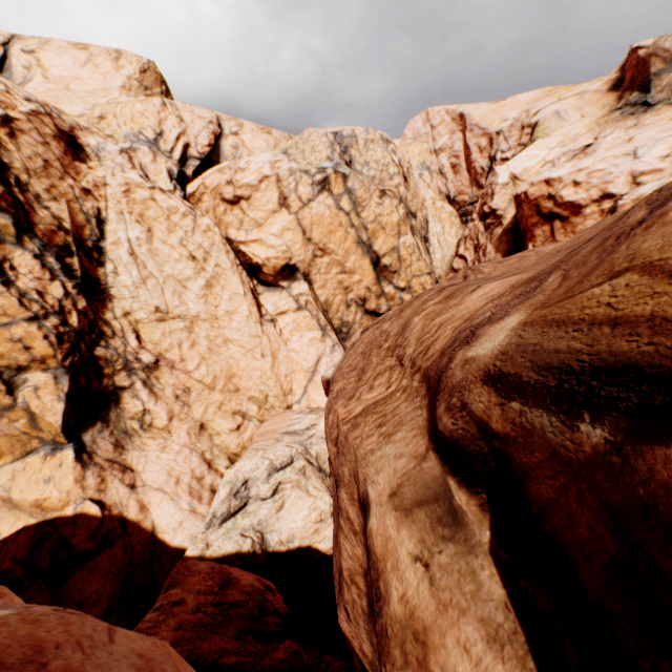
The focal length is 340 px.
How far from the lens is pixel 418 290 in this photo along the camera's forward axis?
31859mm

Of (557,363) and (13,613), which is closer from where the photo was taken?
(557,363)

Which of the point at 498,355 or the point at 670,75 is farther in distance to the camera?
the point at 670,75

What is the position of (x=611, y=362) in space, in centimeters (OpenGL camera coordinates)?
(208, -20, -254)

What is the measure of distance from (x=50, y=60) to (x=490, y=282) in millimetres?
64382

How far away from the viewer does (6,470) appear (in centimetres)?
1402

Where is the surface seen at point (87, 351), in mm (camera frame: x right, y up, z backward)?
(-11767, -721, -15922)

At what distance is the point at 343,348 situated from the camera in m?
28.2

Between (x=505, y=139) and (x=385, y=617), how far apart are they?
137ft

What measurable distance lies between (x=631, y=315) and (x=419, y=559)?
11.2 feet

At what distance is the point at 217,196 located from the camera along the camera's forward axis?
82.8 ft

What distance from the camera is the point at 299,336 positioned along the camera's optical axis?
82.4 ft

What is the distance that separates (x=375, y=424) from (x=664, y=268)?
4.42 meters

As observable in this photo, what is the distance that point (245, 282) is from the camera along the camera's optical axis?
81.7 feet

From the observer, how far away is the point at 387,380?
6.76m

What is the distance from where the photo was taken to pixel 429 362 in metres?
5.62

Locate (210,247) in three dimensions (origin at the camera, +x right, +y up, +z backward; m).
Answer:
(-8.73, 6.18, -23.39)

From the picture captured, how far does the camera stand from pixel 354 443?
607cm

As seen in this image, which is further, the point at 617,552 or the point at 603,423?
the point at 603,423

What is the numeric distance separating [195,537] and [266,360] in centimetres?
1095

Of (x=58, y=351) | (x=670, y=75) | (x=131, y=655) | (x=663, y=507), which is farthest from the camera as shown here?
(x=670, y=75)

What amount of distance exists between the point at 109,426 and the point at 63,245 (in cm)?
908

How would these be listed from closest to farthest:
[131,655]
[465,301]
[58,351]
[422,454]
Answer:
[131,655] → [422,454] → [465,301] → [58,351]
